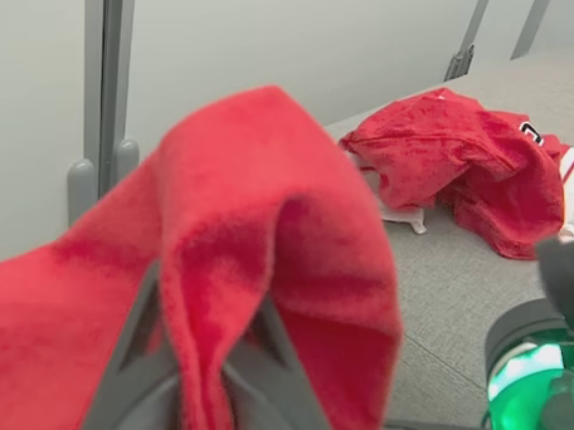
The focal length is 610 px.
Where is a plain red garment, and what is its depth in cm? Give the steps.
Position in the image: (461, 157)
Opposite edges: (363, 121), (563, 206)
Span in pixels = sqrt((563 - 363)^2 + (206 - 121)^2) = 217 px
Real span ≈ 16.7 cm
Depth = focal length * real span / span in pixels = 610 * 16.7 / 217 = 46.9 cm
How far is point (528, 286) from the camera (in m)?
0.456
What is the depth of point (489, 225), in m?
0.488
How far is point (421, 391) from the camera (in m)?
0.426
